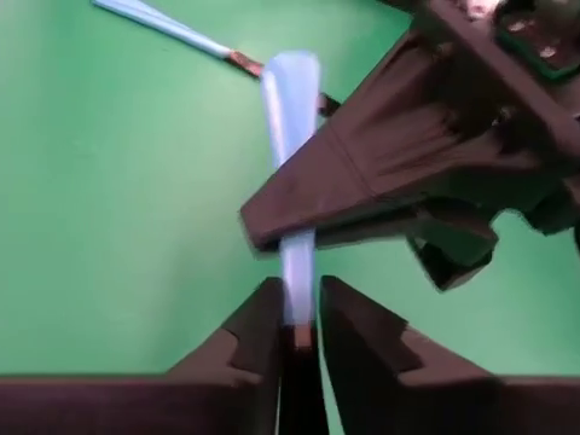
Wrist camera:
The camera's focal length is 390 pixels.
fingertip-to-blue-handled utensil at x=297, y=268 distance - 0.4 inches.
